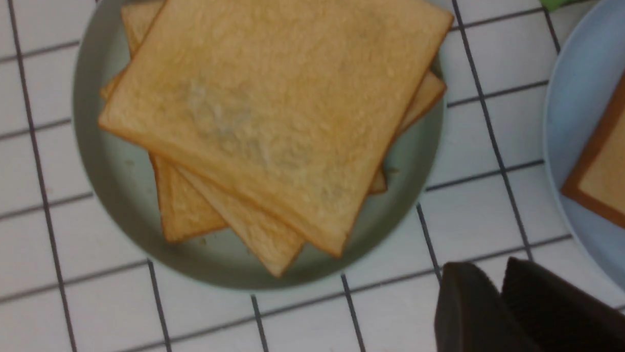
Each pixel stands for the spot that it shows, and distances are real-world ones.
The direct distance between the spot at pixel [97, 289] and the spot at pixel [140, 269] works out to 2.5 cm.
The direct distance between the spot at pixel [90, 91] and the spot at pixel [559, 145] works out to 25.2 cm.
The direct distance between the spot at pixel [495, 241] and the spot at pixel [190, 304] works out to 16.6 cm.
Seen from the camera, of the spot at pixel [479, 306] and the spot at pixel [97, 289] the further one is the spot at pixel [97, 289].
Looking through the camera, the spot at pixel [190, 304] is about 24.7 cm away.
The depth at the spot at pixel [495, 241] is 24.7 cm.
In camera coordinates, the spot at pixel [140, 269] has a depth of 25.0 cm.
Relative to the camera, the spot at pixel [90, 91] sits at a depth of 24.5 cm.
